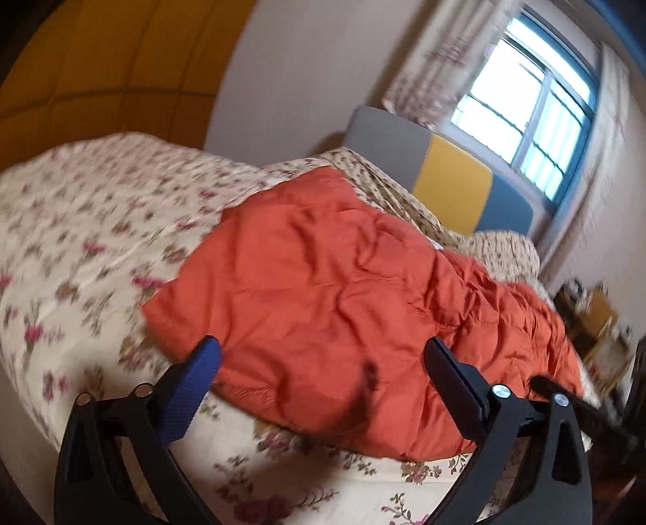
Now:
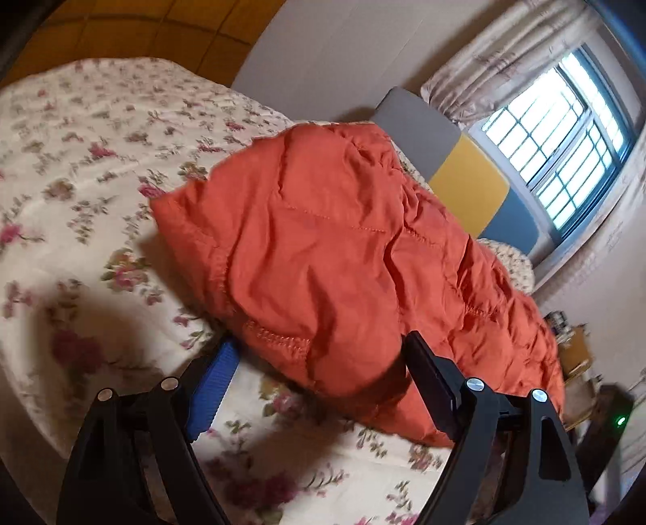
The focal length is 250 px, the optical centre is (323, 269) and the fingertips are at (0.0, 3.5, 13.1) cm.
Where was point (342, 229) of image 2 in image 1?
[289, 295]
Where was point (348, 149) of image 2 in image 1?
[291, 215]
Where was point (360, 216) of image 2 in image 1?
[307, 277]
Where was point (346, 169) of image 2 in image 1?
[290, 235]
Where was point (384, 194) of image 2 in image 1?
[330, 247]
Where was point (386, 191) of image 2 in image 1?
[331, 244]
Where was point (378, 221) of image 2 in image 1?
[324, 276]
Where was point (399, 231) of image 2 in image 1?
[349, 277]
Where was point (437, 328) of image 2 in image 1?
[404, 353]
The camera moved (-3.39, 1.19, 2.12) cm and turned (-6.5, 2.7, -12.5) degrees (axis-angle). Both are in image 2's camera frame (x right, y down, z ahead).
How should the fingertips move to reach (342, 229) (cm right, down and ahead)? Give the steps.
In image 1: (289, 295)
Lens distortion: small
Corrected for the turn = (289, 295) rotated by (6.5, -2.7, 12.5) degrees = (275, 258)
Disparity in x = 275 - 342 = -67 px
Pixels from centre = 275 - 323 = -48 px
Depth = (focal length · move right - pixels from centre · move ahead) / disparity = (250 · (-3.39) - (-48) · 2.12) / (-67) = (-847.5 - (-101.76)) / (-67) = -745.74 / (-67) = 11.1 cm
Right of the camera = (x - centre x) · depth / focal length = (342 - 323) · 11.1 / 250 = 0.8 cm
Down from the camera = (y - centre y) · depth / focal length = (229 - 269) · 11.1 / 250 = -1.8 cm
Offset = (right, down, depth) - fingertips = (0.8, -1.8, 11.1) - (0.0, 3.5, 13.1) = (0.8, -5.3, -2.0) cm
Is that point where the fingertips would close? no
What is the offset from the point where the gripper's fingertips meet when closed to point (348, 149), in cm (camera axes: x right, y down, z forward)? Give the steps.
In image 1: (291, 215)
Lens distortion: small
Corrected for the turn = (291, 215) rotated by (6.5, -2.7, 12.5) degrees = (294, 177)
Disparity in x = 294 - 348 = -54 px
Pixels from centre = 294 - 323 = -29 px
Depth = (focal length · move right - pixels from centre · move ahead) / disparity = (250 · (-3.39) - (-29) · 2.12) / (-54) = (-847.5 - (-61.48)) / (-54) = -786.02 / (-54) = 14.6 cm
Right of the camera ≈ 1.6 cm
Down from the camera ≈ -7.7 cm
Offset = (right, down, depth) - fingertips = (1.6, -7.7, 14.6) - (0.0, 3.5, 13.1) = (1.6, -11.2, 1.5) cm
Is that point where the fingertips would close? no
